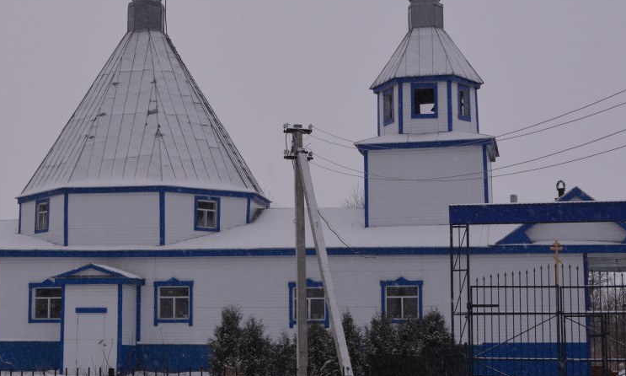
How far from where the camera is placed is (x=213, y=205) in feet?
94.9

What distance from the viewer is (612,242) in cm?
2560

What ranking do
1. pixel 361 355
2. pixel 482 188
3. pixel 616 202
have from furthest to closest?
pixel 482 188
pixel 361 355
pixel 616 202

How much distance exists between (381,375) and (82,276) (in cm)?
1513

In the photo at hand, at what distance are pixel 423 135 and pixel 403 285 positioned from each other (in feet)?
14.3

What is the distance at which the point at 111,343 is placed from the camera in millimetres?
26327

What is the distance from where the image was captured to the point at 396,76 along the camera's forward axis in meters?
29.0

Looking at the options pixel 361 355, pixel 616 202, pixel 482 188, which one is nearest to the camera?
pixel 616 202

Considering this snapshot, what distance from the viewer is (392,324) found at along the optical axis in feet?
86.0

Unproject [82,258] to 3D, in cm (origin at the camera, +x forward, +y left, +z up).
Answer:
(2768, 590, -180)

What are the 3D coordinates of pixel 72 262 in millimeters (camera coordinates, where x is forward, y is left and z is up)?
(27717, 6164, -1911)

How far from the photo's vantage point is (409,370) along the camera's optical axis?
14017 millimetres

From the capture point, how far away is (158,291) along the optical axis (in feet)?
90.6

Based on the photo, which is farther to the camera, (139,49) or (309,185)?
(139,49)

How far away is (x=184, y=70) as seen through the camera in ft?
104

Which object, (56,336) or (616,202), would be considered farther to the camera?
(56,336)

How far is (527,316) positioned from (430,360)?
9.33m

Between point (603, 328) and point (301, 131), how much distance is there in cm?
640

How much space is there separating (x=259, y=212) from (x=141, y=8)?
24.1 ft

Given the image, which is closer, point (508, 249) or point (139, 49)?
point (508, 249)

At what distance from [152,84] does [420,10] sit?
779 centimetres

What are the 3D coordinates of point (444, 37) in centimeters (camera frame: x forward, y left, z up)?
(3015, -362, 415)

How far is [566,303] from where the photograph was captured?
26.4m
